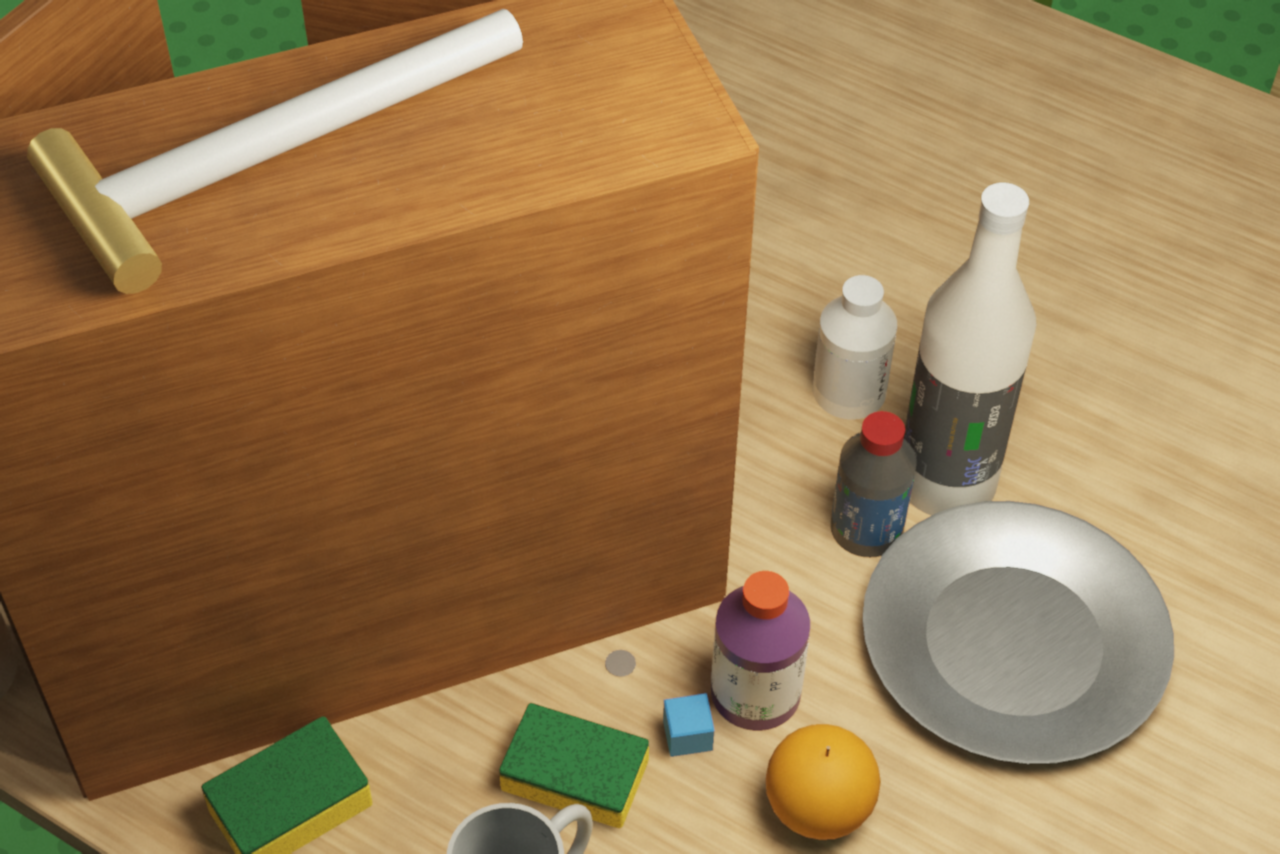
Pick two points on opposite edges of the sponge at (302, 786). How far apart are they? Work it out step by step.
Physical size ≈ 9.7 cm
Endpoints: (222, 832), (352, 758)
Apparent size = √((352 − 222)² + (832 − 758)²) = 150 px
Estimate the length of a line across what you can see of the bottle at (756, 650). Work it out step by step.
Physical size ≈ 6.2 cm
Endpoints: (714, 645), (806, 656)
Apparent size = √((806 − 714)² + (656 − 645)²) = 93 px
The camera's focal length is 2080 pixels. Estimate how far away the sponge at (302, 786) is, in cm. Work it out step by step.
Distance from the camera = focal length × physical size ÷ apparent size = 2080 × 9.7 ÷ 150 = 134.5 cm
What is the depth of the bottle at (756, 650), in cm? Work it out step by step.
Distance from the camera = focal length × physical size ÷ apparent size = 2080 × 6.2 ÷ 93 = 138.7 cm
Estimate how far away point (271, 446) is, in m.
1.193
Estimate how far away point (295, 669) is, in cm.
137.4
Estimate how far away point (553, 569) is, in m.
1.395
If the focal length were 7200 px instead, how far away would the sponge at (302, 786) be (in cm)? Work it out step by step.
Distance from the camera = focal length × physical size ÷ apparent size = 7200 × 9.7 ÷ 150 = 465.6 cm
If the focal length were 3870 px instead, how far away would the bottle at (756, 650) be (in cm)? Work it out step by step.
Distance from the camera = focal length × physical size ÷ apparent size = 3870 × 6.2 ÷ 93 = 258.0 cm
